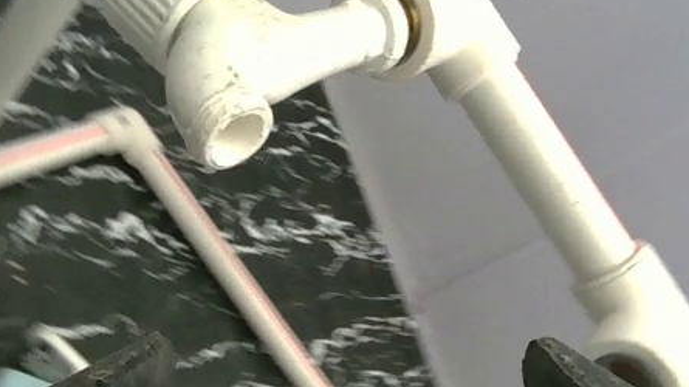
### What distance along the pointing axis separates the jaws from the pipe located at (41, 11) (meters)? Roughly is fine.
0.23 meters.

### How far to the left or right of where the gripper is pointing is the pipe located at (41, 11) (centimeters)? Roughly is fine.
Left 16 centimeters.

